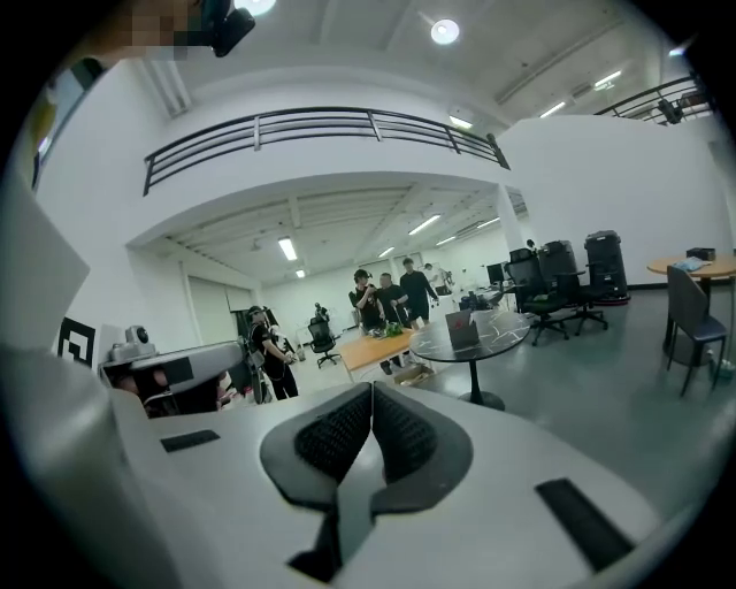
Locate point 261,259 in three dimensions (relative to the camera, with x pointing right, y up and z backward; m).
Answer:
(-2.743, 0.917, -3.852)

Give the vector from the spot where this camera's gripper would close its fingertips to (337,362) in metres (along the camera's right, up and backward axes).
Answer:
(-0.829, -1.561, -3.907)

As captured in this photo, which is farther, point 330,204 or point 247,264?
point 247,264

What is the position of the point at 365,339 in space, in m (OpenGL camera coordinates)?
(-0.103, -0.648, -2.532)

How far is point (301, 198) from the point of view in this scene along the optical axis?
215.1cm

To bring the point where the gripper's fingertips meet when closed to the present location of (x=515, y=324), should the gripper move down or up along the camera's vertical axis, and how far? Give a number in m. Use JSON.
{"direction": "down", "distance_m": 0.125}

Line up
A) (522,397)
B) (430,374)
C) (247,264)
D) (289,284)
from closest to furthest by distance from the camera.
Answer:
(522,397) → (430,374) → (247,264) → (289,284)

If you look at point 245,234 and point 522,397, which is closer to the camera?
point 522,397

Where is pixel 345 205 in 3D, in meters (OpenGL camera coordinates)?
(-0.450, 1.546, -2.739)

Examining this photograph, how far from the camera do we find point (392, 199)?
297.8 cm

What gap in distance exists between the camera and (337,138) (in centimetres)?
175.7

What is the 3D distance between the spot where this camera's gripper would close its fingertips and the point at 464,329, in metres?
1.015

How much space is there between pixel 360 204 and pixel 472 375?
296.3cm

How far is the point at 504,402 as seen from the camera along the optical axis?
111.8cm

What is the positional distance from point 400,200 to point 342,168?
1753 millimetres

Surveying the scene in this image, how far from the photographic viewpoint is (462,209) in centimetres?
391.0

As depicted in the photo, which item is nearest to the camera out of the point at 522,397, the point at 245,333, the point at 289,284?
the point at 522,397

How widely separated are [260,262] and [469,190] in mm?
5311

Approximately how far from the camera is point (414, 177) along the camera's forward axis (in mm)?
1992

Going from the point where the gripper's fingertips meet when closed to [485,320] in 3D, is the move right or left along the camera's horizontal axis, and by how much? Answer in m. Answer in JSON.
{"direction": "right", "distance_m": 0.840}

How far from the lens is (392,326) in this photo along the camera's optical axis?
241.8 centimetres

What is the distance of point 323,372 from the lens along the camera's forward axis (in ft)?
11.978

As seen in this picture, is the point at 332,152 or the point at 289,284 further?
the point at 289,284

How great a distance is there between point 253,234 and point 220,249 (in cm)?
76.4

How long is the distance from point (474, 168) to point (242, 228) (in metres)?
3.903

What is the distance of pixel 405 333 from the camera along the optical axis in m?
2.349

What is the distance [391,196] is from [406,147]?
997 millimetres
